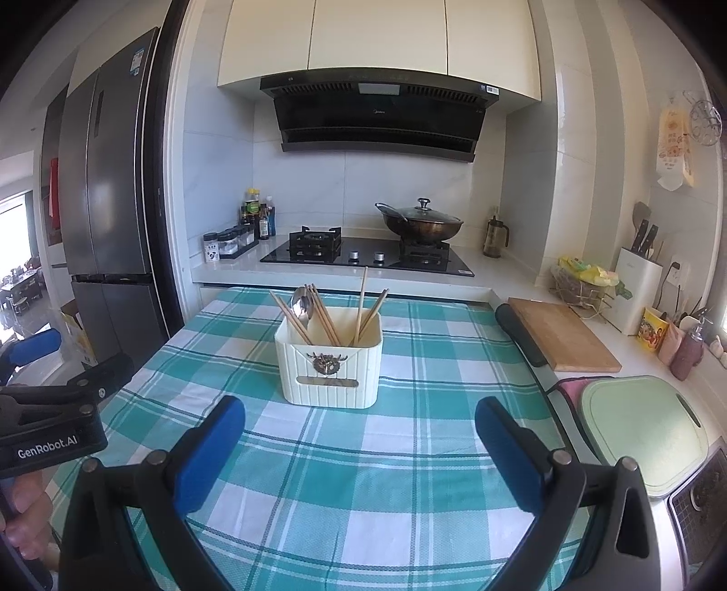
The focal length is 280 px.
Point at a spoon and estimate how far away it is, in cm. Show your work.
Position in the image: (301, 304)
Endpoints: (296, 289), (307, 324)
Size in the image = √((307 - 296)² + (324 - 289)²) = 37 px
Real size ≈ 6.4 cm
Distance from the camera = focal length × real size / size in the image = 280 × 6.4 / 37 = 48.4 cm
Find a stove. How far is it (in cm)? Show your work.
Position in the image: (309, 247)
Endpoints: (284, 243), (457, 255)
Size in the image = √((457 - 284)² + (255 - 243)²) = 173 px
Real size ≈ 71.0 cm
Distance from the camera = focal length × real size / size in the image = 280 × 71.0 / 173 = 114.9 cm
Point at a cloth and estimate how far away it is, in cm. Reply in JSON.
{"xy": [387, 495], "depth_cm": 30.6}
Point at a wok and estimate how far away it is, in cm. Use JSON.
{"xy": [422, 224], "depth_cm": 91.6}
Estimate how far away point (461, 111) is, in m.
0.859
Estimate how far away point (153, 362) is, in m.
0.499
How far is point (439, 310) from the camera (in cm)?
78.0
